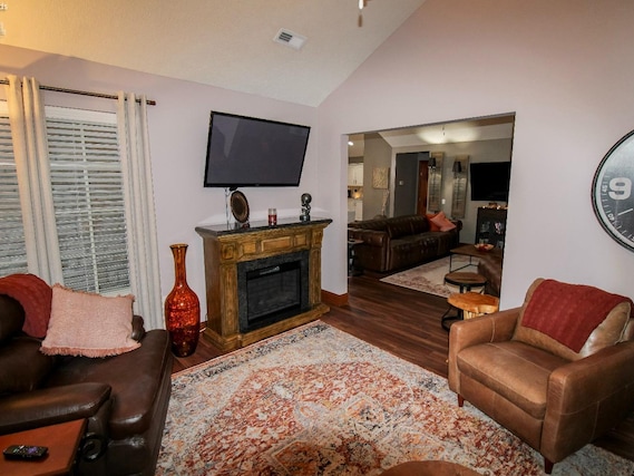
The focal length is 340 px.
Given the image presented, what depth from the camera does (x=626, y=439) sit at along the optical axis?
6.87ft

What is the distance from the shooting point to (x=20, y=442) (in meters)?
1.33

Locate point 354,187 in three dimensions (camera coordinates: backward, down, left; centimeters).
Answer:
(-1172, -174, -131)

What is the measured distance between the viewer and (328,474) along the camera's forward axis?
185 cm

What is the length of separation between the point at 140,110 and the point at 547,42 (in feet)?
10.8

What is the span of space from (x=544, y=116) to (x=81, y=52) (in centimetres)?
361

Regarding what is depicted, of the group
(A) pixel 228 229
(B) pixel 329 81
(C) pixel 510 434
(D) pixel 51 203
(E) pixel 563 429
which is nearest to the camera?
(E) pixel 563 429

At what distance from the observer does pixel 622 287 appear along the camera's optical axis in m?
2.36

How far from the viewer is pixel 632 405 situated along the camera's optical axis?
2.10m

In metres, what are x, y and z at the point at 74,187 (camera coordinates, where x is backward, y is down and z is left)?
(-2.81, -0.41, 2.00)

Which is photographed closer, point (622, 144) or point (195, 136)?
point (622, 144)

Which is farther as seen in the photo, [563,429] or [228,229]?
[228,229]

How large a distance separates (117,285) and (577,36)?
4.16 m

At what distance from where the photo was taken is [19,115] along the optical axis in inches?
95.9

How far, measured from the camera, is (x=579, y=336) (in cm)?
211

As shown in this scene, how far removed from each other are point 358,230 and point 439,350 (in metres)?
3.05

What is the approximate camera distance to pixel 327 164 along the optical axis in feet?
14.1

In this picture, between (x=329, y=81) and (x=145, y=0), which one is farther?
(x=329, y=81)

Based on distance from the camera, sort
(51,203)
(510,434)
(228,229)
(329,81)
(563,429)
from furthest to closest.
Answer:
(329,81) → (228,229) → (51,203) → (510,434) → (563,429)

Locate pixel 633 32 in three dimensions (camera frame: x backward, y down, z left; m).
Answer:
(-2.17, -1.33, -2.05)

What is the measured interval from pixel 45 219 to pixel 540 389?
3528 millimetres

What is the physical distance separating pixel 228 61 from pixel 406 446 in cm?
341

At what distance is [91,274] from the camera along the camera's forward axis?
2949 mm
